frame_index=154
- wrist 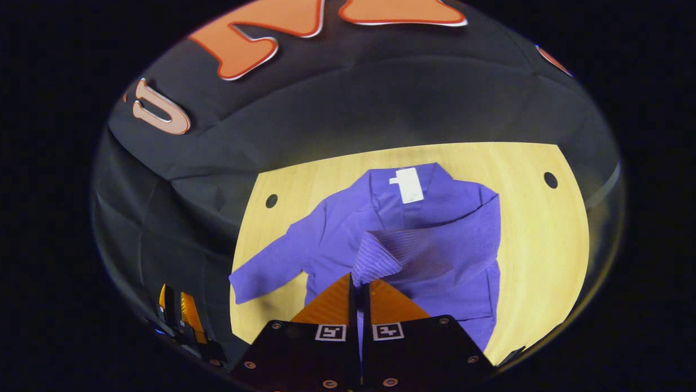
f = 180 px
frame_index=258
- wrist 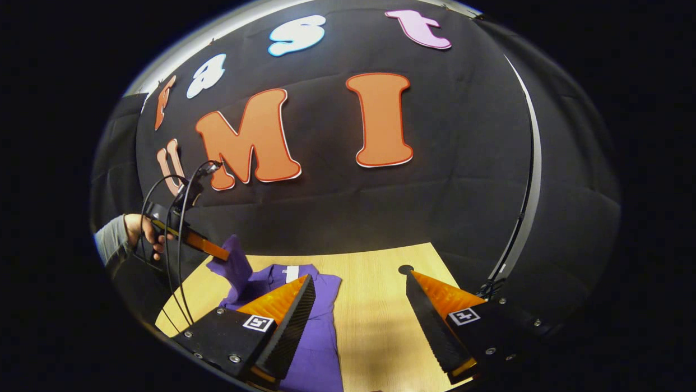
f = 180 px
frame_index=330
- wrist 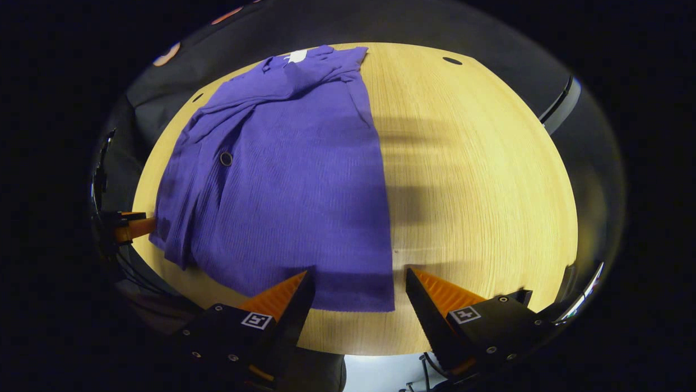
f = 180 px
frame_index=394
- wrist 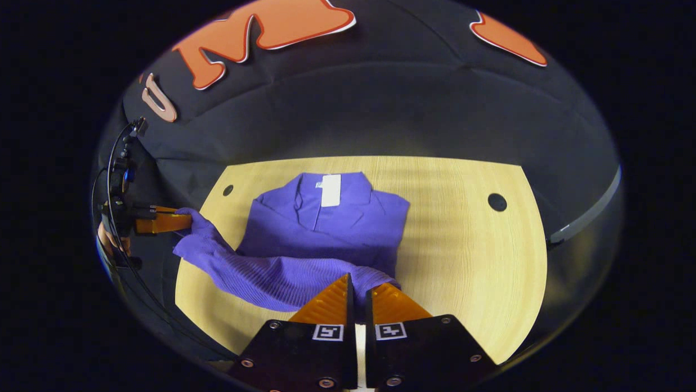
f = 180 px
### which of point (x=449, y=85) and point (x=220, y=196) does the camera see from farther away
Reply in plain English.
Of point (x=449, y=85) and point (x=220, y=196), the one farther from the camera is point (x=220, y=196).

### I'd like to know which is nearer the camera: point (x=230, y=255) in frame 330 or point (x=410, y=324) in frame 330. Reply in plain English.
Out of point (x=230, y=255) in frame 330 and point (x=410, y=324) in frame 330, closest to the camera is point (x=410, y=324) in frame 330.

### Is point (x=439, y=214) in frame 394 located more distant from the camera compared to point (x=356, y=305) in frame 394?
Yes.

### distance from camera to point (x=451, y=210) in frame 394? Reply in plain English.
The camera sees point (x=451, y=210) in frame 394 at a depth of 13.6 inches.

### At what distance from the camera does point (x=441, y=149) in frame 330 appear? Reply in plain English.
Looking through the camera, point (x=441, y=149) in frame 330 is about 6.7 inches away.

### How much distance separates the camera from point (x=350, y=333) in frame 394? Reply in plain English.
Point (x=350, y=333) in frame 394 is at a depth of 2.5 inches.

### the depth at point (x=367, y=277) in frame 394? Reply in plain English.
From the look of it, point (x=367, y=277) in frame 394 is 4.9 inches from the camera.

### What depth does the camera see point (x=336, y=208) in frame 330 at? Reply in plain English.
The distance between the camera and point (x=336, y=208) in frame 330 comes out to 6.1 inches.

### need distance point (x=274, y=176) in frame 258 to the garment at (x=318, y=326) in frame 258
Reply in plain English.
From point (x=274, y=176) in frame 258 to the garment at (x=318, y=326) in frame 258 it is 18.9 inches.

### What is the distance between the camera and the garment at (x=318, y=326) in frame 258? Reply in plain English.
The garment at (x=318, y=326) in frame 258 appears at a camera distance of 13.1 inches.

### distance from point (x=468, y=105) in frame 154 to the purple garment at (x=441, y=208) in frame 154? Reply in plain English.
Point (x=468, y=105) in frame 154 and the purple garment at (x=441, y=208) in frame 154 are 9.9 inches apart.

